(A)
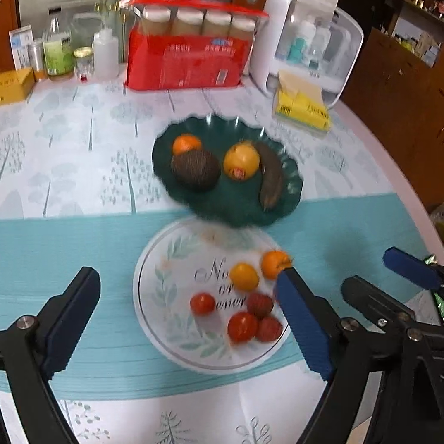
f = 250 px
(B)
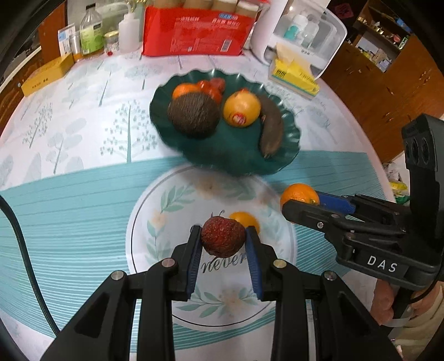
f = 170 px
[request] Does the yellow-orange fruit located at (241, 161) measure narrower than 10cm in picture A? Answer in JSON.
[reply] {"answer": true}
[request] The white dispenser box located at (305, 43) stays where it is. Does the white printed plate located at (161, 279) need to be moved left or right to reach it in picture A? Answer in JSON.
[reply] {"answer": "right"}
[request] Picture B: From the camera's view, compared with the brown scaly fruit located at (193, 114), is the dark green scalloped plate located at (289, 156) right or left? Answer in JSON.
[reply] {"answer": "right"}
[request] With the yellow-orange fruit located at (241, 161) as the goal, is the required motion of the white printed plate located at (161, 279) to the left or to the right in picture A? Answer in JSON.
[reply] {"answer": "right"}
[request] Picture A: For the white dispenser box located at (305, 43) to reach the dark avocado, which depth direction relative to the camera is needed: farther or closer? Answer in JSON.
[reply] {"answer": "closer"}
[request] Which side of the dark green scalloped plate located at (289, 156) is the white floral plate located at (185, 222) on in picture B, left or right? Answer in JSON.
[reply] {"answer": "left"}
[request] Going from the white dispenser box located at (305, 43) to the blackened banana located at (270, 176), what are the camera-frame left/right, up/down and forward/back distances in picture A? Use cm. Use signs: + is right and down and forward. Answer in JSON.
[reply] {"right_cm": -19.7, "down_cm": 39.0, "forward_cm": -16.3}
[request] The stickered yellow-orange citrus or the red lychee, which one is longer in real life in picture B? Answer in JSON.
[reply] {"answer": "stickered yellow-orange citrus"}
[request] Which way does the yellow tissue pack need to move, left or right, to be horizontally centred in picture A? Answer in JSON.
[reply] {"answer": "left"}
